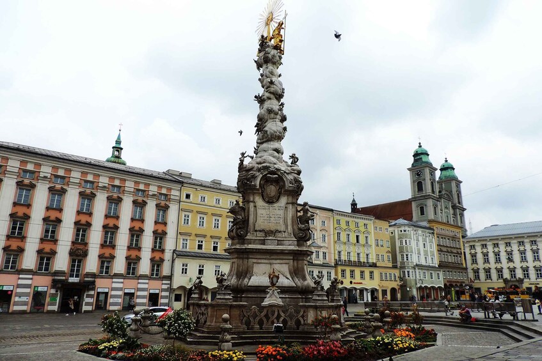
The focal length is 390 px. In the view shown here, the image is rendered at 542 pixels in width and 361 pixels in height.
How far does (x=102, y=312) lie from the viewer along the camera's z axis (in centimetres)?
3884

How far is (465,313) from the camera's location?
21547mm

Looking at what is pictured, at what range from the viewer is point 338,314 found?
1452cm

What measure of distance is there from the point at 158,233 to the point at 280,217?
1283 inches

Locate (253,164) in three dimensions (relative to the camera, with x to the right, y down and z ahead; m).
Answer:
(-0.73, -0.68, 16.69)

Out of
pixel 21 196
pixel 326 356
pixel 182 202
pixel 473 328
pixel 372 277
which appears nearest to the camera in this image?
pixel 326 356

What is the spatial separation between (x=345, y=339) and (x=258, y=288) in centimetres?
355

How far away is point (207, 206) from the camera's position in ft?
165

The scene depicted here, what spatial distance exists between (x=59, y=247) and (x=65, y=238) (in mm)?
1028

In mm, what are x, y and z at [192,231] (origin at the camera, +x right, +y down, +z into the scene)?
(-9611, 6302, 48406)

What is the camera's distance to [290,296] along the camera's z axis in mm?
14391

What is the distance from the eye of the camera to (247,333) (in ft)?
42.5

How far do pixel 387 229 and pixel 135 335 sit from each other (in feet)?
214

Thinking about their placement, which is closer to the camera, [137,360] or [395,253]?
[137,360]

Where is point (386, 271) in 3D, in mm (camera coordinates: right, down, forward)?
(20252, 16000, 68750)

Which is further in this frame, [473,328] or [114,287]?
[114,287]

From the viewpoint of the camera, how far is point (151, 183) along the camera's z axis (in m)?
46.4

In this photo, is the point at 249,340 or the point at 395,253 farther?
the point at 395,253

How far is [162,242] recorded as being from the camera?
150 ft

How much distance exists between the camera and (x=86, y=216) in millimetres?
41469

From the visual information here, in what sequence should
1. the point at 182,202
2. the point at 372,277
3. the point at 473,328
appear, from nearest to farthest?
the point at 473,328 < the point at 182,202 < the point at 372,277

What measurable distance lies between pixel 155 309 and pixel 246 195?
587 inches

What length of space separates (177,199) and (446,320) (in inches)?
1326
